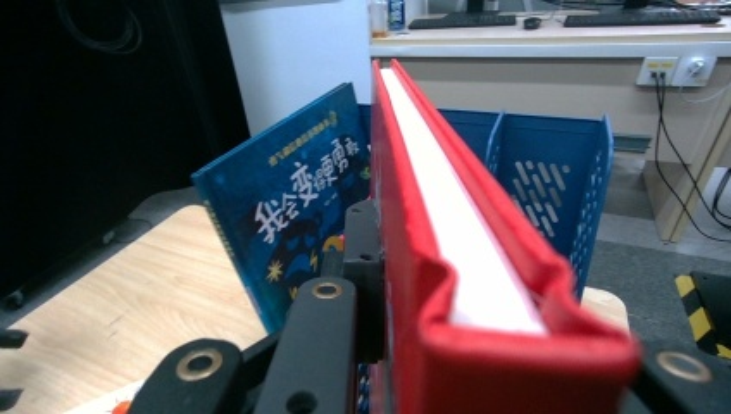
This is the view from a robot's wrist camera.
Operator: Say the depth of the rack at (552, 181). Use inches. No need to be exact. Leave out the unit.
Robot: 14
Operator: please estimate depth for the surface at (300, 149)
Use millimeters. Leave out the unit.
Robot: 325
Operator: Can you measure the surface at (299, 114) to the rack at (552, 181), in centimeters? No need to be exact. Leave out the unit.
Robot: 25
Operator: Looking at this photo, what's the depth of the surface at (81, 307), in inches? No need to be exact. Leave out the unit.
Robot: 22
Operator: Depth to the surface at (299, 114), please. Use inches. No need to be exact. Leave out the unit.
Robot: 13
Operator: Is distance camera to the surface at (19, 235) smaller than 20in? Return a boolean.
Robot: False
